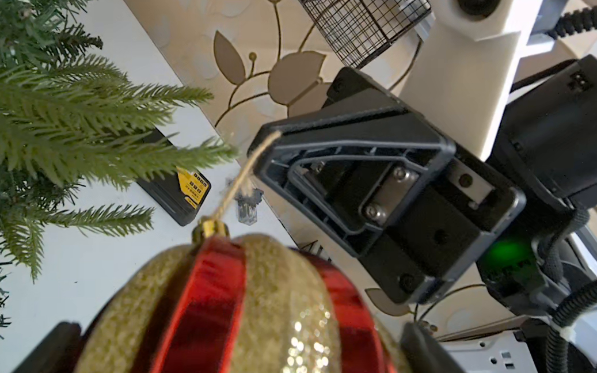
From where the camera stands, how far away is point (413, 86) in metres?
0.203

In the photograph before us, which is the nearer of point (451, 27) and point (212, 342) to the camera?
point (212, 342)

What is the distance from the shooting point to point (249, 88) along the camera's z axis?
30.14 inches

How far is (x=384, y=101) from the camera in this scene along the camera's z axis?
18.0cm

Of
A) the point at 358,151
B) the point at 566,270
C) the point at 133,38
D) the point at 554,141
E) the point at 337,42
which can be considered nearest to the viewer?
the point at 358,151

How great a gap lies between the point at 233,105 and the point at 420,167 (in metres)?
0.662

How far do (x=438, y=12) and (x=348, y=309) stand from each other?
0.501ft

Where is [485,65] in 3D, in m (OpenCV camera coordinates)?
(0.082, -0.052, 0.181)

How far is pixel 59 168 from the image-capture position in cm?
12.0

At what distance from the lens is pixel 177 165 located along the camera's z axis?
5.10 inches

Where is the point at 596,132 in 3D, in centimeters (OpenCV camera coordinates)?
(15.3, -2.9, 22.5)

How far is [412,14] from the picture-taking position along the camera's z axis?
0.586 m

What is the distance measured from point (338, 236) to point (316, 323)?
116mm

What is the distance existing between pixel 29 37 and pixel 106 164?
0.252 feet

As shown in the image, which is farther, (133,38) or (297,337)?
(133,38)

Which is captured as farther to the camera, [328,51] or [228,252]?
[328,51]

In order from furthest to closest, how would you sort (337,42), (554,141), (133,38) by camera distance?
(133,38) > (337,42) > (554,141)

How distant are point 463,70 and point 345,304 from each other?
143mm

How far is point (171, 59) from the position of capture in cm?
79.2

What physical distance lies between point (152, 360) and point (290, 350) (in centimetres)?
2.3

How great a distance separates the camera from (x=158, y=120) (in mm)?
136

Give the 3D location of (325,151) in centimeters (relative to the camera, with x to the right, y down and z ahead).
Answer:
(1.0, -1.4, 16.1)

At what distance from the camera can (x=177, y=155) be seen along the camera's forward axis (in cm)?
12.9
